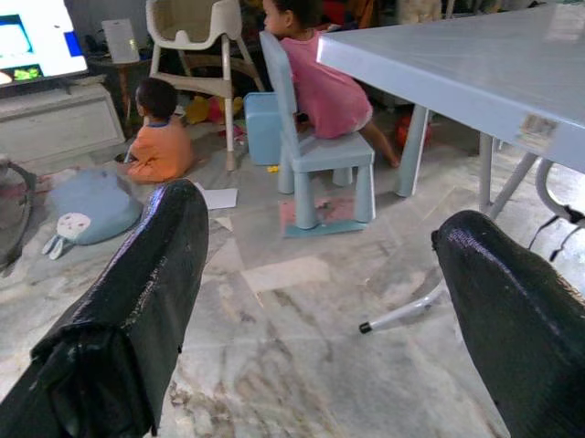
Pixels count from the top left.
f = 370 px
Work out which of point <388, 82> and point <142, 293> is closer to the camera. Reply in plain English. Point <142, 293>.
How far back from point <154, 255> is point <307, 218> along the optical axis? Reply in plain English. Around 49.9 inches deeper.
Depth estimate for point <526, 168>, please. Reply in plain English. It's 31.8 inches away.
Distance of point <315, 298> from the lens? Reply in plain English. It's roughly 43.5 inches from the lens.
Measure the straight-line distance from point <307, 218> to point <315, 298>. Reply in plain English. About 13.2 inches, straight-line.
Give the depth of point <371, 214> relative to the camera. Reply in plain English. 54.1 inches.
